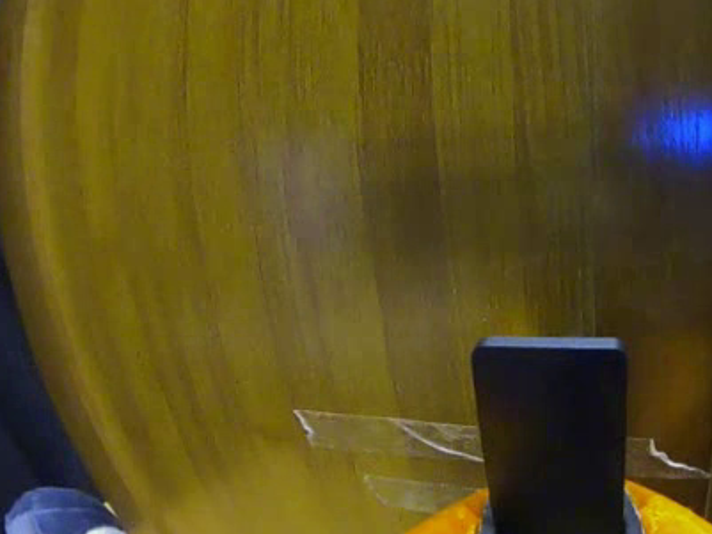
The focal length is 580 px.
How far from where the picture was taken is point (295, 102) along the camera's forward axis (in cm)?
17.1

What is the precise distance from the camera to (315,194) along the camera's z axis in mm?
178

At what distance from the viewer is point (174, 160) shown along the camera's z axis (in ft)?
0.63

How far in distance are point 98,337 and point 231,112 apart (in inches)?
4.87

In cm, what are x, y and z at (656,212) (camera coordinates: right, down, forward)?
(8.2, -1.7, 14.0)

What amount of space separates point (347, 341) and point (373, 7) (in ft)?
0.39

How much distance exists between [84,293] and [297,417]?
0.11 meters

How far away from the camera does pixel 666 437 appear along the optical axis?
0.509 feet

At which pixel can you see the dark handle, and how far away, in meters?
(551, 486), 0.112 meters

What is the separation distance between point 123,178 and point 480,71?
13.6 cm

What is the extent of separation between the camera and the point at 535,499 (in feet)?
0.38

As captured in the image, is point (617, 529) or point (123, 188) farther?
point (123, 188)

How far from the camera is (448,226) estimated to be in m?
0.17

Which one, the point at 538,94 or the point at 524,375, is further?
the point at 538,94

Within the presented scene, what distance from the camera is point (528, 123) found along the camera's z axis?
14.8 centimetres

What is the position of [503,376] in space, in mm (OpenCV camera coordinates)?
(29, 26, 113)

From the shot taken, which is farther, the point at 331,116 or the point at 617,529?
the point at 331,116

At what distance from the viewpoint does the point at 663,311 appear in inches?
5.75
